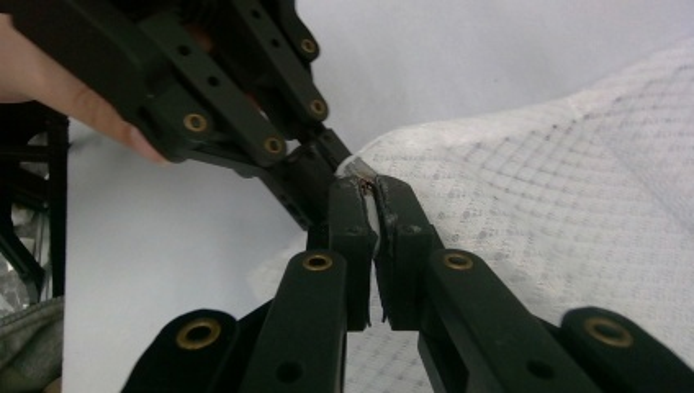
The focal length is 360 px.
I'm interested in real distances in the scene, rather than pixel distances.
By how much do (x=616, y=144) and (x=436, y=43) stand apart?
0.339 ft

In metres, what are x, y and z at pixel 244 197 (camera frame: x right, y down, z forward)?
(-0.053, 0.001, 0.187)

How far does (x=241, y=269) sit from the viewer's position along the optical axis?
0.552 feet

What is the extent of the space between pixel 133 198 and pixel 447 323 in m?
0.208

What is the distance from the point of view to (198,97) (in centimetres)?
9.6

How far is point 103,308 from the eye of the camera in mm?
180

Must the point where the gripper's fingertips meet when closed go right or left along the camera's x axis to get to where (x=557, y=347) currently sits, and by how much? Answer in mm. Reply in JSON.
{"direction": "right", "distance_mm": 20}

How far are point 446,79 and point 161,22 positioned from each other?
5.39 inches

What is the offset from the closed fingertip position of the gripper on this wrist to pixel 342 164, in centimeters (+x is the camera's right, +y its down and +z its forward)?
(-1.0, -1.7, 0.9)

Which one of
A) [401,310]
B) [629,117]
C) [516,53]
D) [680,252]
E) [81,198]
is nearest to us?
[401,310]

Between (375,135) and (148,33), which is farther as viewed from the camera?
(375,135)

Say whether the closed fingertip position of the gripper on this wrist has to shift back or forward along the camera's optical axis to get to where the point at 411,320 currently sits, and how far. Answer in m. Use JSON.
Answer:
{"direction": "back", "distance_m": 0.035}

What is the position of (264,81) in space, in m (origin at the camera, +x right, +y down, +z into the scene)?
(-0.028, -0.039, 0.121)

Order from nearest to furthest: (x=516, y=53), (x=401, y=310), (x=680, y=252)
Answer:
(x=401, y=310) < (x=680, y=252) < (x=516, y=53)

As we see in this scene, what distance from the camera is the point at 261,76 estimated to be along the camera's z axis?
0.120 meters

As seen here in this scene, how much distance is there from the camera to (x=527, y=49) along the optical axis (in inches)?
7.06

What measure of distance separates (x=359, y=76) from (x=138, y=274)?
160 millimetres

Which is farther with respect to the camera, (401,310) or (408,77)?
(408,77)

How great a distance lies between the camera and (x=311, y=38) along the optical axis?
0.130 m

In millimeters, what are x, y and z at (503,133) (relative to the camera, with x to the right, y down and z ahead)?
(72, -29, 162)

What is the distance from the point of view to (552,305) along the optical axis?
0.123 metres

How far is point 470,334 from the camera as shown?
52mm

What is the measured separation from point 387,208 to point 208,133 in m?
0.052

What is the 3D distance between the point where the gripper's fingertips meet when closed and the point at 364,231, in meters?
0.040

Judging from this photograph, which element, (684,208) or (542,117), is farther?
(542,117)

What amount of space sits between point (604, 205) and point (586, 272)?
0.028m

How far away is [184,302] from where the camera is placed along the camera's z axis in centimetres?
16.9
